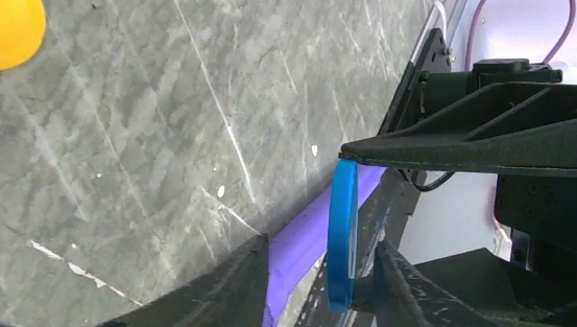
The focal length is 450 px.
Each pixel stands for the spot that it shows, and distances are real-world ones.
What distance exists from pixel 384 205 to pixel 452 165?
345 mm

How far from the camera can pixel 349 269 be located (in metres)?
0.131

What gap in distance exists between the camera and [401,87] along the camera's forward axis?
50.3 centimetres

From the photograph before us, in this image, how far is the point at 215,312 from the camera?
84 millimetres

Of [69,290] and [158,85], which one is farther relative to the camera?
[158,85]

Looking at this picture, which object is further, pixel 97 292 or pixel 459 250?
pixel 459 250

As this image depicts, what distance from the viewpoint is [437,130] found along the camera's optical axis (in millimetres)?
159

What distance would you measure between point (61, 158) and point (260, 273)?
14.3 centimetres

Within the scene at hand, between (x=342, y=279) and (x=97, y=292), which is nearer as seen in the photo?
(x=342, y=279)

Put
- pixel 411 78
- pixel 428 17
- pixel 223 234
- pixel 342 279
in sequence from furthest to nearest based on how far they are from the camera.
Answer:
pixel 428 17
pixel 411 78
pixel 223 234
pixel 342 279

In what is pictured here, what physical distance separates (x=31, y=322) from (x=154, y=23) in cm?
16.3

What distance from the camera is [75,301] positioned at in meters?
0.230

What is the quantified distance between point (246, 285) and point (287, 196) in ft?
0.811

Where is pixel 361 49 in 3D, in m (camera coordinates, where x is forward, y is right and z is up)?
(0.436, 0.071, 0.109)

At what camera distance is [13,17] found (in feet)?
0.671

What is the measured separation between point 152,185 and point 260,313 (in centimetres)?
15.6

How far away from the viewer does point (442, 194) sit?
0.609m

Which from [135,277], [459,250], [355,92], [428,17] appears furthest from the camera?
[459,250]

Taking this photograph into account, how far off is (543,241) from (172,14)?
228mm

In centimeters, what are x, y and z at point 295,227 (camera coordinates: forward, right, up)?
(32.7, 0.6, -4.6)

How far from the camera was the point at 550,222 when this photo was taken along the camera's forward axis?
0.164 meters

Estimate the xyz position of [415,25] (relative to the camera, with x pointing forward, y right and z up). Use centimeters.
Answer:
(53.2, 15.2, 16.3)

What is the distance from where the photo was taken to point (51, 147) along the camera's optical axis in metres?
0.221
